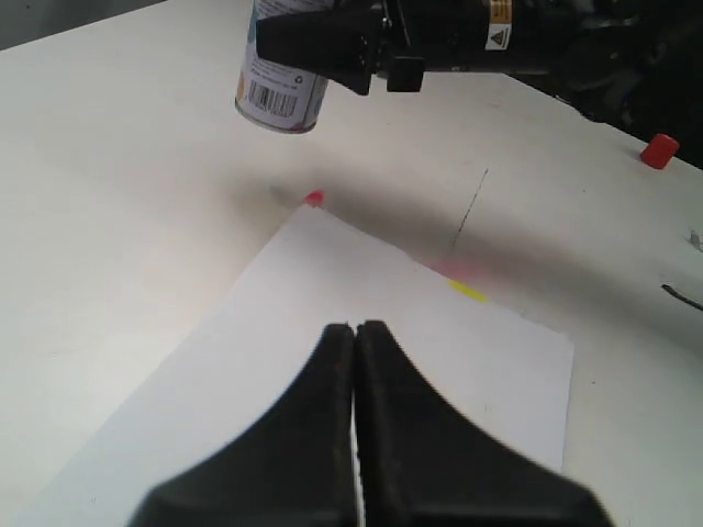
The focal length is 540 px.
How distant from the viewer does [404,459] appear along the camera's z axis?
65mm

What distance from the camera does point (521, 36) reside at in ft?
0.999

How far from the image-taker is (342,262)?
402 millimetres

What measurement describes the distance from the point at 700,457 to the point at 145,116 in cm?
49.4

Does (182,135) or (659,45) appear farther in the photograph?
(182,135)

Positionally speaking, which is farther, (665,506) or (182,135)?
(182,135)

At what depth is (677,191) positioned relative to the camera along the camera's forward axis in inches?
27.71

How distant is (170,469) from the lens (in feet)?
0.854

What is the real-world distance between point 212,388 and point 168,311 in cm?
6.0

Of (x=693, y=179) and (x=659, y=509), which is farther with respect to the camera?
(x=693, y=179)

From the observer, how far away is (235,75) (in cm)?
56.6

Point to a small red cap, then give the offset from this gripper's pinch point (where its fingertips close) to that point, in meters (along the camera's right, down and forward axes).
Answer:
[659,149], offset (0.412, -0.151, 0.609)

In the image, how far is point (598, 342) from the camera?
431 mm

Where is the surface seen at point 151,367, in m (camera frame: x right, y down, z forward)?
(-0.108, 0.070, 0.297)

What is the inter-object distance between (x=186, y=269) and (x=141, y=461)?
13.0 centimetres

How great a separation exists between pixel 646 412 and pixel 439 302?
0.164 metres

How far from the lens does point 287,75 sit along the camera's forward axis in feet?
1.062

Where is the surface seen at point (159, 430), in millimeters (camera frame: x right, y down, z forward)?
(-94, 96, 272)

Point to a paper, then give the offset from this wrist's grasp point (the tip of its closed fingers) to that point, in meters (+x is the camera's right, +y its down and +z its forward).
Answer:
[461, 342], offset (0.077, 0.040, 0.261)
